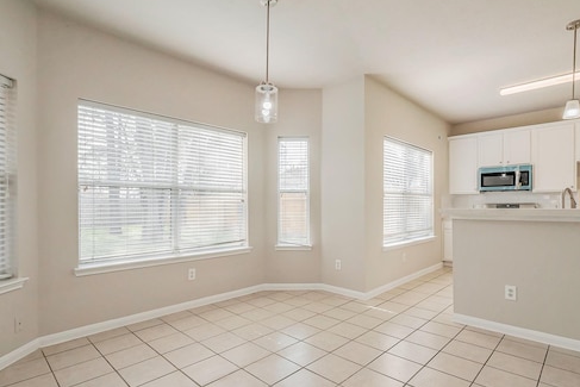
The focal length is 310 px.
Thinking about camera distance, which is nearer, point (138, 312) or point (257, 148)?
point (138, 312)

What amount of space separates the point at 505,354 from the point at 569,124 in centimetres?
428

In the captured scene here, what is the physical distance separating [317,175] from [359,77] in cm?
136

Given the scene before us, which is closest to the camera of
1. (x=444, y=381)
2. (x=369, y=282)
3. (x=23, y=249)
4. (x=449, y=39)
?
(x=444, y=381)

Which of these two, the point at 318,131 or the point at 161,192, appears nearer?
the point at 161,192

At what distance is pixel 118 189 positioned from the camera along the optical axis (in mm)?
3136

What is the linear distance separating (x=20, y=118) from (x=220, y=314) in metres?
2.51

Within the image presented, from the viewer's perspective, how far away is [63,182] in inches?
110

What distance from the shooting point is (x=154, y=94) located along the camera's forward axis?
3355 millimetres

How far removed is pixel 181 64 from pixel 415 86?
306 centimetres

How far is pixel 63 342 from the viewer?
271 cm

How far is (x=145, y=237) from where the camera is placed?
3.32 metres

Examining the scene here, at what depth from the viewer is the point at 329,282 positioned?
13.9ft

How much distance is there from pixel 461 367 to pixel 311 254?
233cm

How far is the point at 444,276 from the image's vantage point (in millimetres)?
5136

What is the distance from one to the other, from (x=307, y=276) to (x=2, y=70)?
372 centimetres

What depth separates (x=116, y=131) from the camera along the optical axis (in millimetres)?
3144

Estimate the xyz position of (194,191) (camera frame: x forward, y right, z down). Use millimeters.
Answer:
(3724, -1124, -21)

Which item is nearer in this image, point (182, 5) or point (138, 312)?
point (182, 5)

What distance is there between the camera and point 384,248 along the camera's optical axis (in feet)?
14.1

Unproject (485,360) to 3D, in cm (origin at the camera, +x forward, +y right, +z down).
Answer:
(239, 154, 132)

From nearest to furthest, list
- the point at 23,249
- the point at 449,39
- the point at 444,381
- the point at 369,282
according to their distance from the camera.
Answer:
the point at 444,381
the point at 23,249
the point at 449,39
the point at 369,282

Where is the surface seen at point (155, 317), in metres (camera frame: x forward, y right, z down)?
(3.29, -1.43, 1.32)
